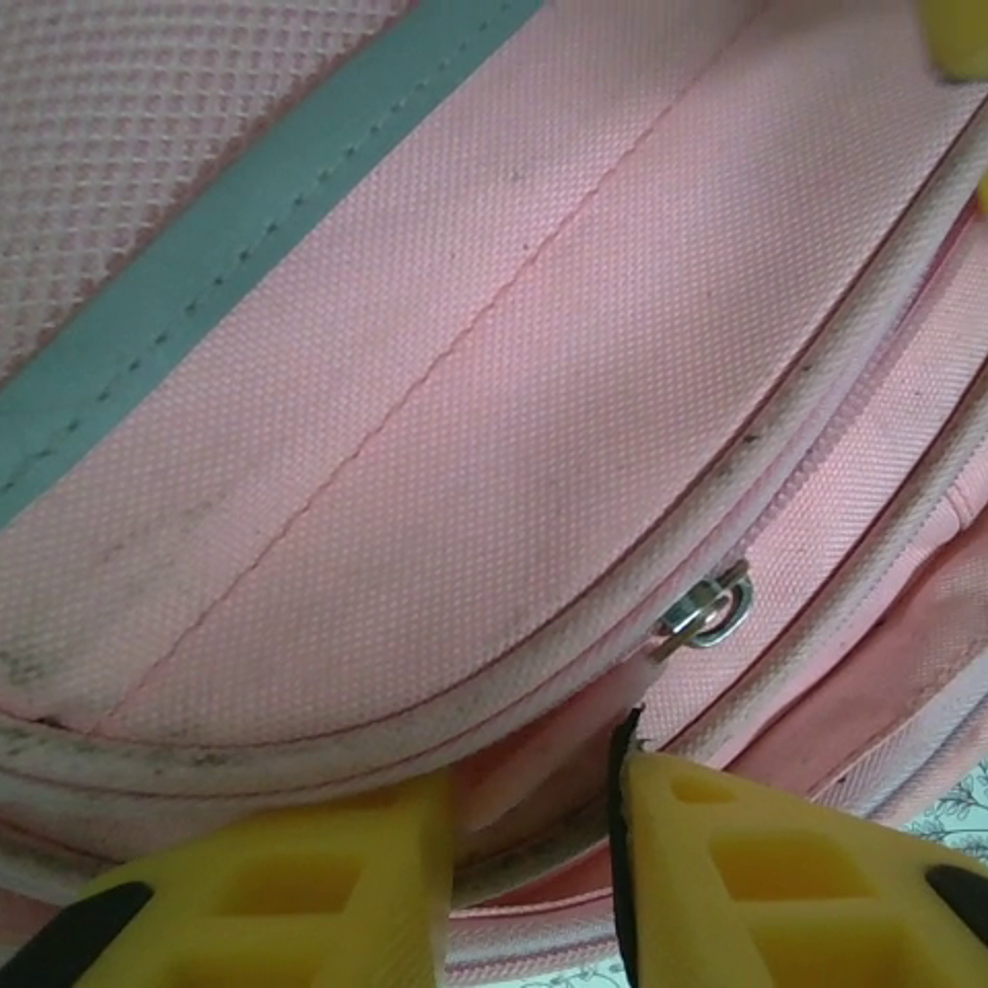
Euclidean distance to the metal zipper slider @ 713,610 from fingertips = 29 millimeters
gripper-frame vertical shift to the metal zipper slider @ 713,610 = 20 millimeters up
